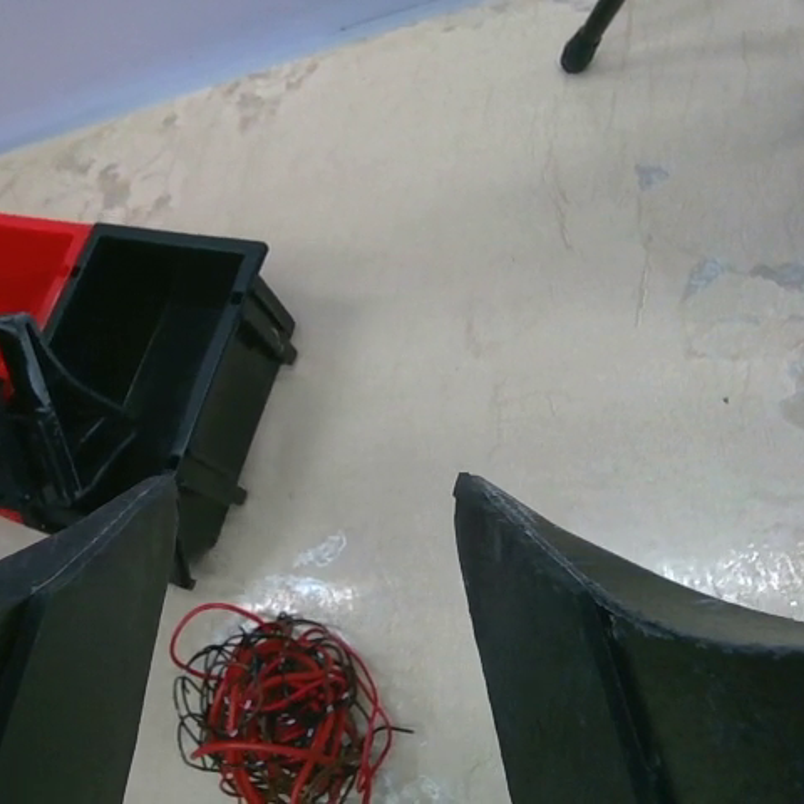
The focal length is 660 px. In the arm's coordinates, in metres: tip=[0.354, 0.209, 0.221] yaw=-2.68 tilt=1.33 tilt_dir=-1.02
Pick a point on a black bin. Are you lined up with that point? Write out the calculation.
Black bin: at (168, 322)
Spot straight below the gripper: (465, 613)
Gap right in the picture ~ -0.176 m
Gap up in the picture ~ 0.196 m
Picture right, in the arm's axes = (cos(yaw), sin(yaw)) = (cos(-2.68), sin(-2.68)) = (-0.895, -0.445)
Picture up, in the arm's axes = (-sin(yaw), cos(yaw)) = (0.445, -0.895)
Move = gap right * picture right + gap up * picture up = -0.176 * (-0.895, -0.445) + 0.196 * (0.445, -0.895) = (0.245, -0.097) m
New position = tip + move = (0.354, 0.209) + (0.245, -0.097) = (0.599, 0.112) m
Length of the move = sqrt(0.245**2 + (-0.097)**2) = 0.264 m
Lined up (within 0.02 m)? 0.264 >= 0.02, so no
